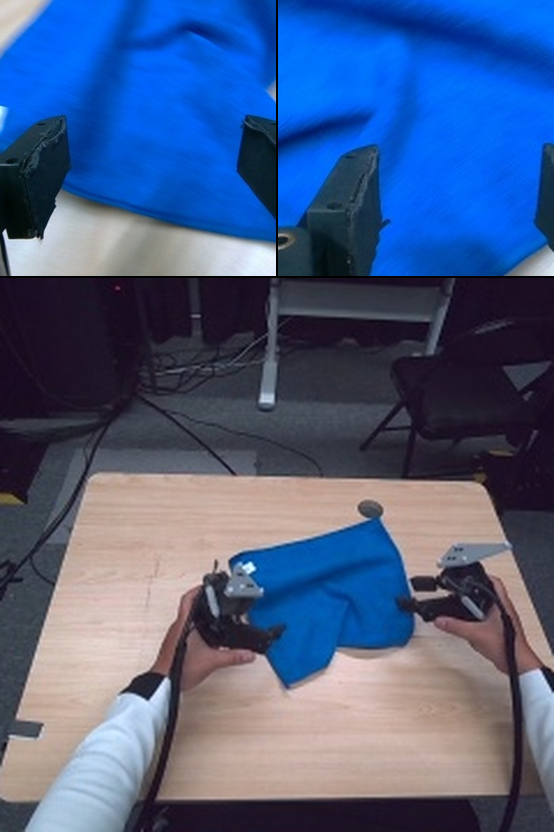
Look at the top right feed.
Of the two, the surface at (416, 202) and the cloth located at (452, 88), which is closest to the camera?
The surface at (416, 202) is in front.
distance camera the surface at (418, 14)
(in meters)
Maybe 0.219m.
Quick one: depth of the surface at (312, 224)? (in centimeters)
It's about 6.9cm away.
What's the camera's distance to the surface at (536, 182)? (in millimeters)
Roughly 171mm from the viewpoint.
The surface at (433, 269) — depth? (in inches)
That's 6.0in.
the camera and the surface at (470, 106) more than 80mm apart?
yep
